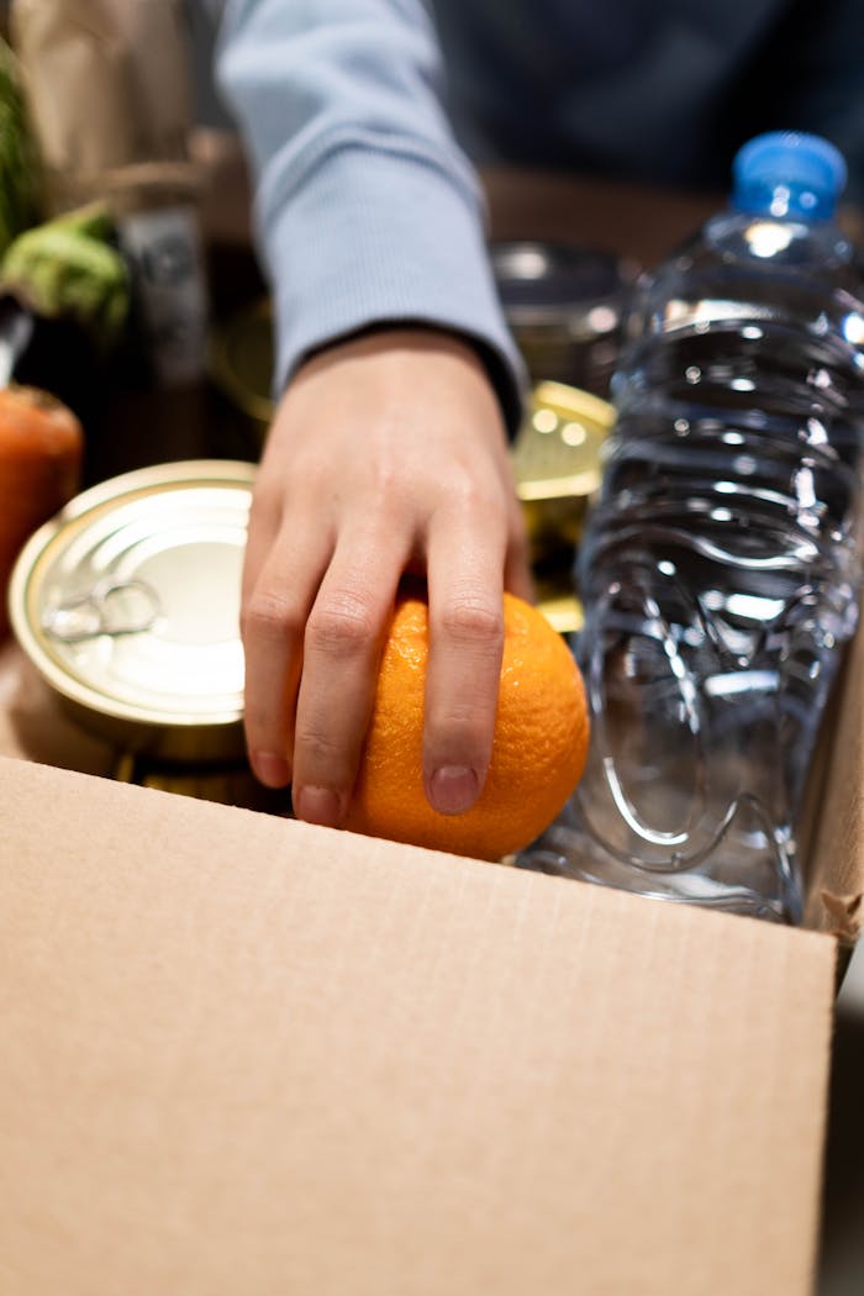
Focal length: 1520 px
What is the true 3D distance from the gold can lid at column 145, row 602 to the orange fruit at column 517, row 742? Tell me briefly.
Straight line: 13.0 cm.
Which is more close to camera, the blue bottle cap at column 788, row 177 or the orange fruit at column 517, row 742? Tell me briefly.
The orange fruit, I think.
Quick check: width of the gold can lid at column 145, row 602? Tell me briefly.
7.8 cm wide.
